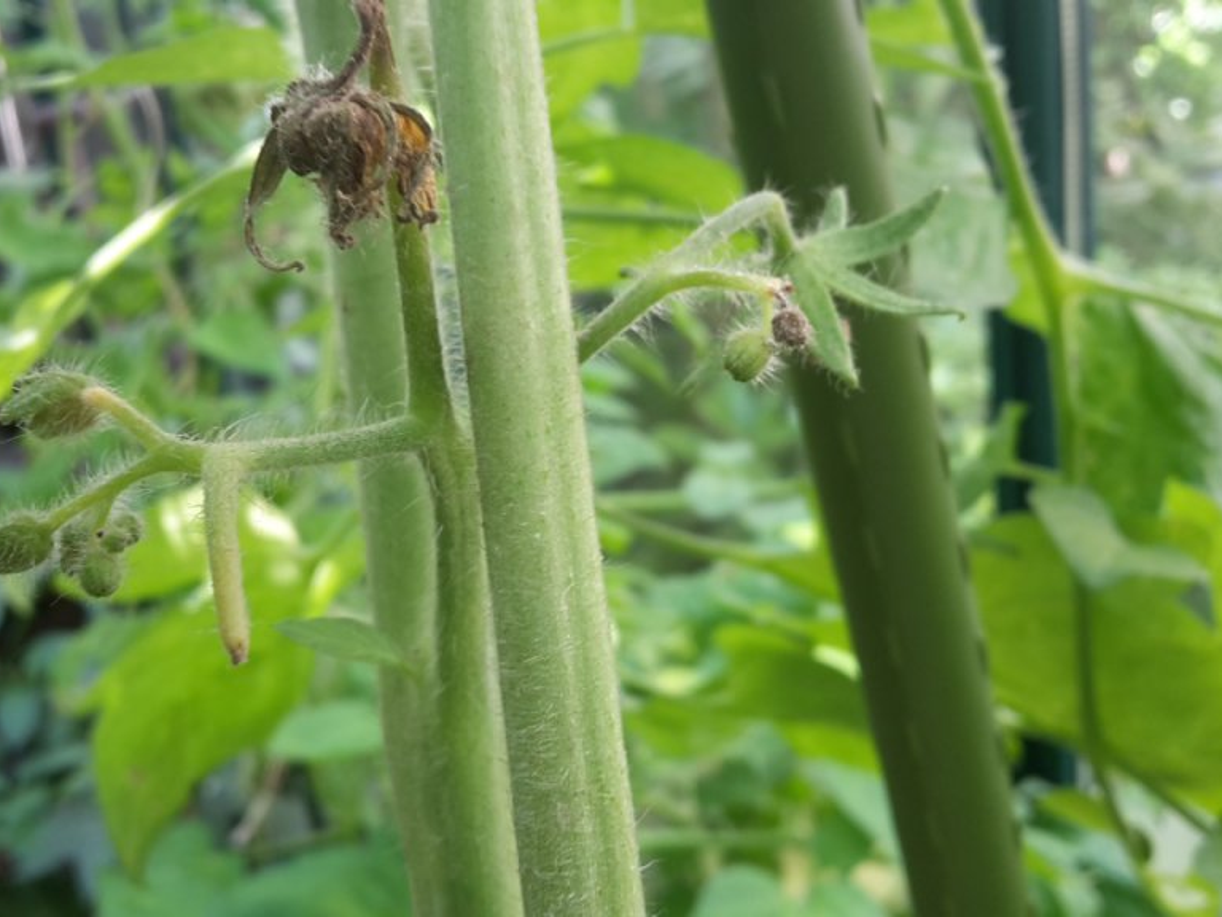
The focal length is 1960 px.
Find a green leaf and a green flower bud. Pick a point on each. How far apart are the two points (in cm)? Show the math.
Green leaf: at (198, 694), depth ~ 35.5 cm
Green flower bud: at (51, 403), depth ~ 19.3 cm
Gap across the image ~ 4.9 cm
Depth gap = 35.5 - 19.3 = 16.2 cm
Total distance = sqrt(gap across the image**2 + depth gap**2) = sqrt(4.9**2 + 16.2**2) = 16.9 cm
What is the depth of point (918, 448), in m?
0.26
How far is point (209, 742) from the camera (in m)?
0.36
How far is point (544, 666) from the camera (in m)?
0.19
